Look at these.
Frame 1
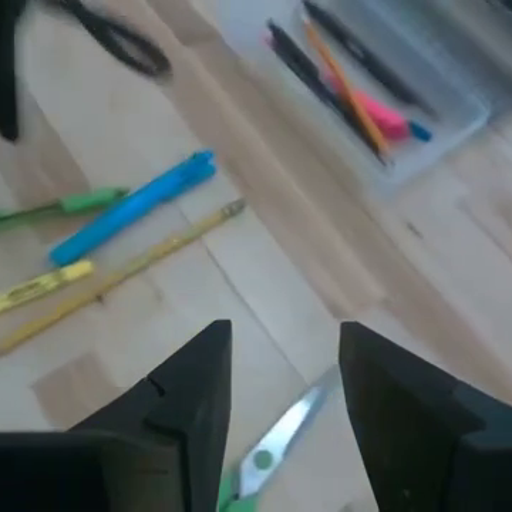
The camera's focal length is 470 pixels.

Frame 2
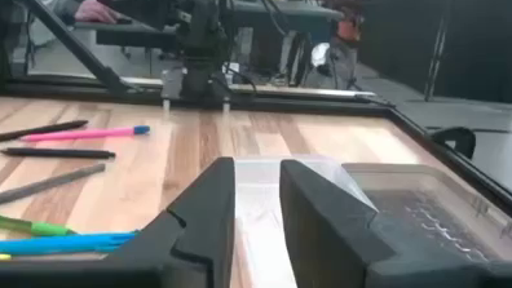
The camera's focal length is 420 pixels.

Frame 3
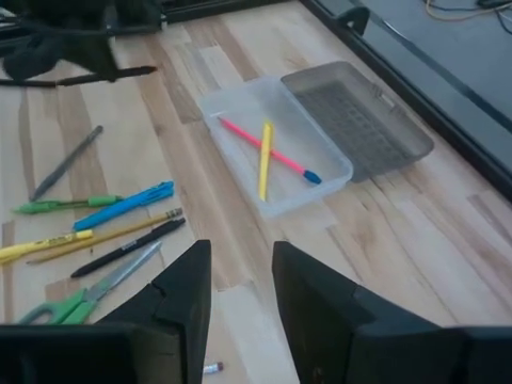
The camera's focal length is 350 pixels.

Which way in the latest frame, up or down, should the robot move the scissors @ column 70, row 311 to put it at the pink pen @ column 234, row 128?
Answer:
up
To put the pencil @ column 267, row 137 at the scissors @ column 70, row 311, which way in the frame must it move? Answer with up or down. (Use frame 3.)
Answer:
down
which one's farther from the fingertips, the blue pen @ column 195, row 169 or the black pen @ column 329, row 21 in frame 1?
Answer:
black pen
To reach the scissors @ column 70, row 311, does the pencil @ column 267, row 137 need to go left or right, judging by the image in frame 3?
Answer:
left
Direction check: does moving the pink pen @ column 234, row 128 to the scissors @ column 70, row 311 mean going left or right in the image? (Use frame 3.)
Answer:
left
